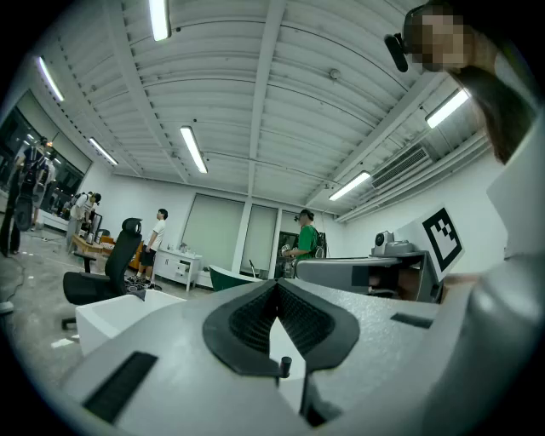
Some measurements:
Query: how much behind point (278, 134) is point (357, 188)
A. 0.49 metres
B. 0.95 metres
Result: B
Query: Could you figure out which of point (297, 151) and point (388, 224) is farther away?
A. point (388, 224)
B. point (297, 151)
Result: A
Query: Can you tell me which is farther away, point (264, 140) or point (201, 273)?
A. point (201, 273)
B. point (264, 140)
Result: A
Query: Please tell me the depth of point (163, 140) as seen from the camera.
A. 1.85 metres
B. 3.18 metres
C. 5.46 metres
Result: A
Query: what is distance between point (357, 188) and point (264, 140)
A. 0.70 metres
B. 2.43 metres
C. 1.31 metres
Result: B
